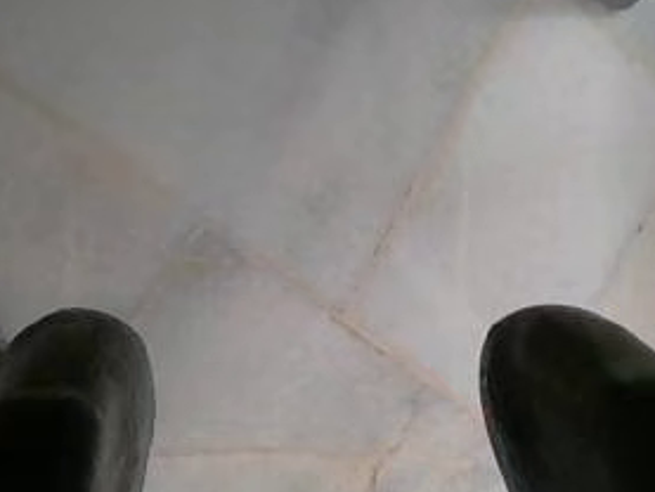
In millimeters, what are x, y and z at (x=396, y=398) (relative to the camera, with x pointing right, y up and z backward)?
(45, -102, -635)

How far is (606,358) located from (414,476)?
56.8 centimetres

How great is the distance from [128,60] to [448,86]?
0.685 ft

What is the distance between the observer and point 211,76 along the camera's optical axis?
0.617 metres

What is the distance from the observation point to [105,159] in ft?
1.998

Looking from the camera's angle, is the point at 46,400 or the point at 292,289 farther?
the point at 292,289

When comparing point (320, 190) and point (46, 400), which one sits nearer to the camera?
point (46, 400)

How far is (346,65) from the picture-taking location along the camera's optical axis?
2.059ft

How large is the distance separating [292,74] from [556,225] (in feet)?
0.667

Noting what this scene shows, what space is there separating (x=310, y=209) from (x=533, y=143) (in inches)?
6.11

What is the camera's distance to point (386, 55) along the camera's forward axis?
63.1cm

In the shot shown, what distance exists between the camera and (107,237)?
610 mm

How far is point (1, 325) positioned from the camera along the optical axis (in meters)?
0.604

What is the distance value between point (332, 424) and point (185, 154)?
202mm

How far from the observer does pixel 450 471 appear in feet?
2.098

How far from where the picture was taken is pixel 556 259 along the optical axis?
2.127 ft

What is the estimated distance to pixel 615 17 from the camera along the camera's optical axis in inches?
25.60

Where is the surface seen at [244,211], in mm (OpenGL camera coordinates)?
(-55, 22, -621)

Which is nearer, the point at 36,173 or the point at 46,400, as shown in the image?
the point at 46,400

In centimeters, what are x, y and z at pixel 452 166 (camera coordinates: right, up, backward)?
(8.2, 5.2, -63.8)

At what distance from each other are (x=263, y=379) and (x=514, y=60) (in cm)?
26.8
